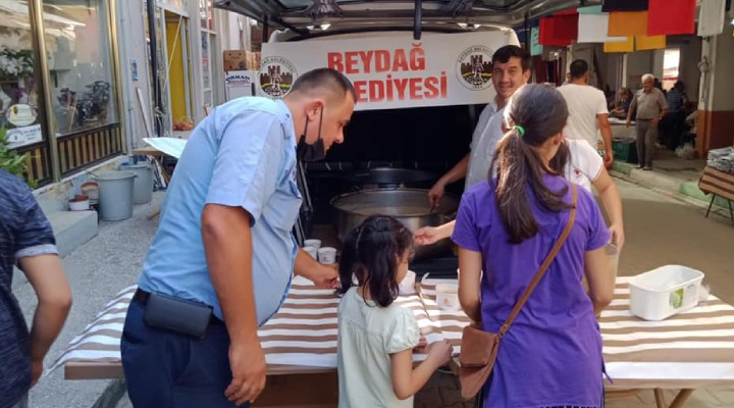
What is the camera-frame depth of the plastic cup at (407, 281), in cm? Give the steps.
Edge pixels: (408, 270), (408, 294)
Actual size across the line of sight ≈ 11.4 cm
Size in pixels = 294 - 270 = 24 px
Focal length ≈ 660 px
Distance from the camera = focal length × actual size / size in pixels = 660 × 11.4 / 24 = 313.5 cm
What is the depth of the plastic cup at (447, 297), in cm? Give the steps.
Edge pixels: (447, 283), (447, 311)
Actual size across the line of sight ≈ 11.9 cm
Size in pixels = 311 - 283 = 28 px
Distance from the camera = focal length × actual size / size in pixels = 660 × 11.9 / 28 = 280.5 cm
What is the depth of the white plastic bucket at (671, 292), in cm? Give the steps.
Edge pixels: (629, 304), (703, 278)
Actual size across the line of sight ≈ 32.9 cm
Size in pixels = √((703 - 629)² + (304 - 278)²) = 78 px
Distance from the camera = focal length × actual size / size in pixels = 660 × 32.9 / 78 = 278.4 cm
